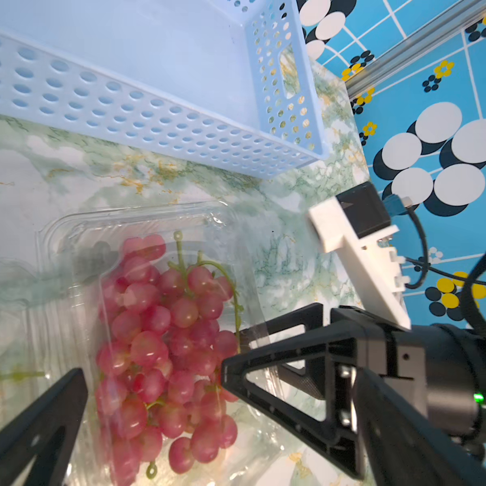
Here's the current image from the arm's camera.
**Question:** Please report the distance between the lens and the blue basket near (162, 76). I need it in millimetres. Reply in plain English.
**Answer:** The range from the camera to the blue basket is 289 mm.

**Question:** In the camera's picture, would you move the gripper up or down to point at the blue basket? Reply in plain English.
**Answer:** Pointing the TCP at the blue basket means moving it in the image up.

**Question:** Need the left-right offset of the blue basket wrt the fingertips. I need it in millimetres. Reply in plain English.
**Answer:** The horizontal offset in the image from the tool tip to the blue basket is 55 mm to the left.

